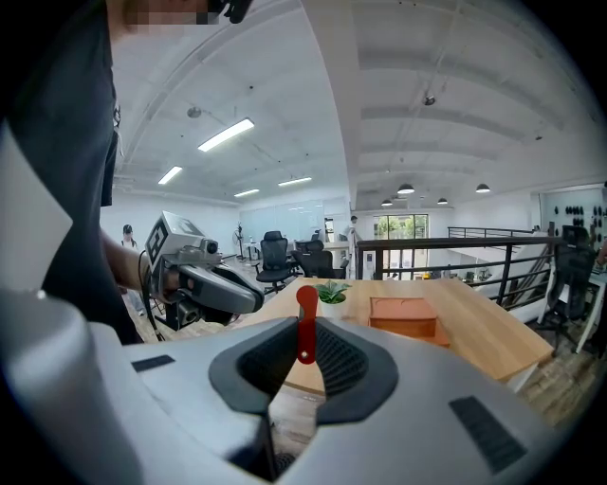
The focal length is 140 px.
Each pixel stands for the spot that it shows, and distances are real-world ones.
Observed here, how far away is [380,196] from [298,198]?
12.025 ft

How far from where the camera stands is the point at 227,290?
0.458 ft

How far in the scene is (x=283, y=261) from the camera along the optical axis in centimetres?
254.4

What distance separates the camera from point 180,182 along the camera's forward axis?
4009 mm

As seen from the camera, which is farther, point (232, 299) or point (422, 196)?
point (422, 196)

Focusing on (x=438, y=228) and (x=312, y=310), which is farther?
(x=438, y=228)

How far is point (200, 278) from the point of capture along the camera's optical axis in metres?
0.138

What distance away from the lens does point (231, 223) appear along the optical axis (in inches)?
240.65

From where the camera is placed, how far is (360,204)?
20.074ft

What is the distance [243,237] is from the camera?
247.32 inches

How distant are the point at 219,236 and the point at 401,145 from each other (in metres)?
7.251

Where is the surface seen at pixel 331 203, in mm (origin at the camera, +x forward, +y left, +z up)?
(5660, -1040, 1772)

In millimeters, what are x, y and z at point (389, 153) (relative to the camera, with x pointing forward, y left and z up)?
(3614, -2575, 2871)

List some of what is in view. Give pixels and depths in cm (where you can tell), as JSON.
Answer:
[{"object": "black railing", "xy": [474, 257]}, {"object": "box", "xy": [408, 317], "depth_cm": 40.3}]

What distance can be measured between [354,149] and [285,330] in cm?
222.7

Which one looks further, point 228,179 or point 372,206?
point 372,206

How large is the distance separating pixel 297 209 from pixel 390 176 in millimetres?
3937

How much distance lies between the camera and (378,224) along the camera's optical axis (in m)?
6.036
